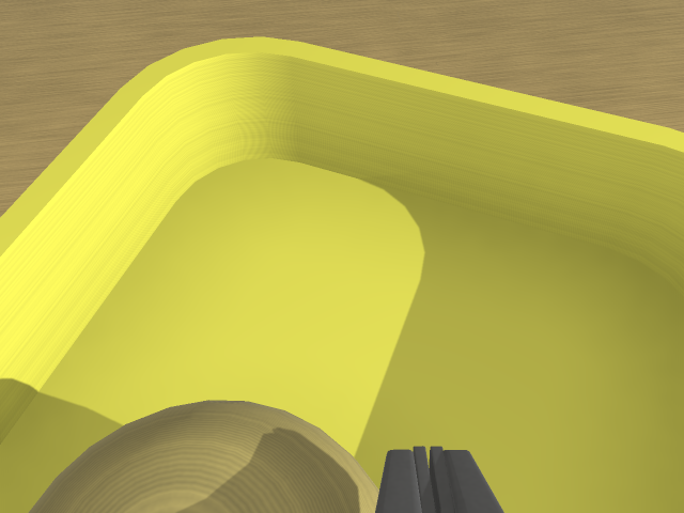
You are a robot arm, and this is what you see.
Input: please estimate depth for the tray at pixel (356, 275)
(Unit: m) No need to be exact.
Output: 0.18 metres
Input: From where the camera stands, is the spot at (674, 454) or the spot at (566, 292) closer?
Output: The spot at (674, 454)
Input: The spot at (674, 454) and the tray at pixel (356, 275): distance? (Unit: m) No need to be exact.
Output: 0.09 metres
